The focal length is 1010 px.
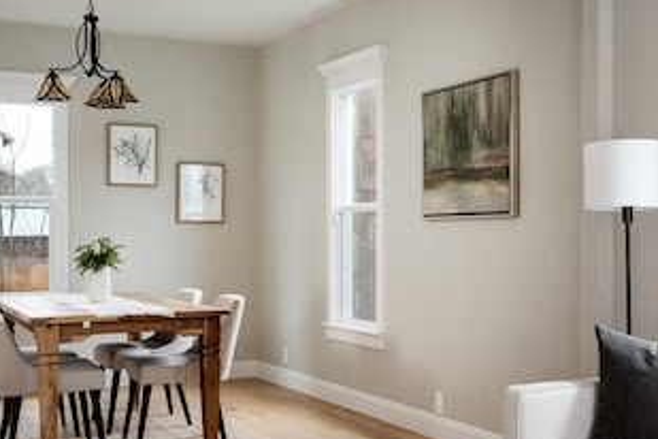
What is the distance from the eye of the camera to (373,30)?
6.51 meters

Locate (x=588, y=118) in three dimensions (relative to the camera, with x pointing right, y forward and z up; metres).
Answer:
(1.14, 4.39, 0.45)

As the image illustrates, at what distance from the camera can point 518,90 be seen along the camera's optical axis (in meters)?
5.06

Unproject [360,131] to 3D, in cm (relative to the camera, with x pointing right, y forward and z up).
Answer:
(22, 688, 60)

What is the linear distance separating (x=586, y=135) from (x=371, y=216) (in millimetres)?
2531

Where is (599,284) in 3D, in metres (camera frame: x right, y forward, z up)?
(1.17, 4.31, -0.28)

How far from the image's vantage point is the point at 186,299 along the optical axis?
6525mm

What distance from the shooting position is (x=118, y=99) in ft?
18.8

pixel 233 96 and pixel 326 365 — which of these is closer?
pixel 326 365

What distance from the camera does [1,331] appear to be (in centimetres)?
520

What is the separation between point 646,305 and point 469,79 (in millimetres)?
1849

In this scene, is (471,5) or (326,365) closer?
(471,5)

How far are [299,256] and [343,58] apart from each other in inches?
65.0

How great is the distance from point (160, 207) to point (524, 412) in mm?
5459

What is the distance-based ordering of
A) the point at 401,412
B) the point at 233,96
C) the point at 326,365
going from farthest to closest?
the point at 233,96, the point at 326,365, the point at 401,412

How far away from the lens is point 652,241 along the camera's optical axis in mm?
4072

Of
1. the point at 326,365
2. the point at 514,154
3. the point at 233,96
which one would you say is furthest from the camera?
the point at 233,96

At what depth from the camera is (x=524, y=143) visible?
5007mm

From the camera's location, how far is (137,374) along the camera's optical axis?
5.51m

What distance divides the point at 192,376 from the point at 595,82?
2654mm

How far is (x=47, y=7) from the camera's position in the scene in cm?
720

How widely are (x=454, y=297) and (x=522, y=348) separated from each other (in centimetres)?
69
